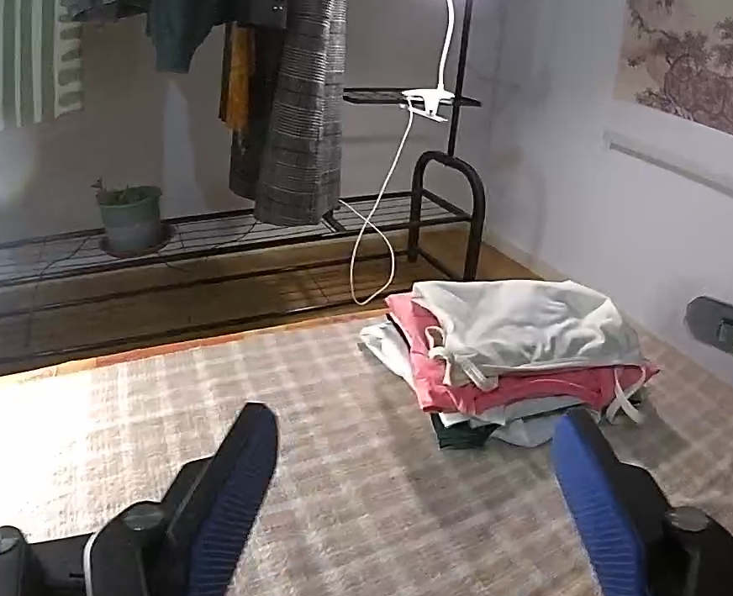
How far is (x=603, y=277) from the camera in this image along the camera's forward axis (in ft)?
4.374

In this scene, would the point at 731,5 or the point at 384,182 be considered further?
the point at 384,182

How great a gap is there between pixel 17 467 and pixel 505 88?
163.5cm

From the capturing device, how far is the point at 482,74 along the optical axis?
1.595 m

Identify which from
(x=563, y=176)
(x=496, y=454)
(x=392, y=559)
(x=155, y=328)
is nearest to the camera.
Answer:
(x=392, y=559)

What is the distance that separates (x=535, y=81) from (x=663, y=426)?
1.242 meters

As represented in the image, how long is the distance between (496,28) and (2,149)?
5.132 ft

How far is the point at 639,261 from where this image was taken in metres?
1.209

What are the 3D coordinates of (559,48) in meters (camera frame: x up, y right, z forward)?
(0.720, 0.544, 1.290)

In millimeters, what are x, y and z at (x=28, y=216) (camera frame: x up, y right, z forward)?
(219, -966, 1226)

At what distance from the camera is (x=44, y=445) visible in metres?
0.434

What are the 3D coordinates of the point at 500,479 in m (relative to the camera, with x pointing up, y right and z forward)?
(-0.162, 0.116, 0.428)

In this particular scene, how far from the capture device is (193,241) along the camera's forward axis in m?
1.123

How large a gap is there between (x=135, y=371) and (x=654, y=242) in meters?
1.175

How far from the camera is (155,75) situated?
1.231 metres

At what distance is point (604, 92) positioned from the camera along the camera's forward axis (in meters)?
1.185

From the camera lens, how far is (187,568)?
7.1 cm

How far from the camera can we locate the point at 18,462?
1.339 feet

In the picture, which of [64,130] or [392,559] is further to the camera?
[64,130]

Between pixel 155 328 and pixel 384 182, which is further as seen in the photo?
pixel 384 182

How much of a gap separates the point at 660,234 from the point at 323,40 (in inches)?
35.99

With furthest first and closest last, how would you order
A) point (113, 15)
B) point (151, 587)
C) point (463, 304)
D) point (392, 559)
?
point (113, 15)
point (463, 304)
point (392, 559)
point (151, 587)

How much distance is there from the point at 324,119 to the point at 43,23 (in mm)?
606
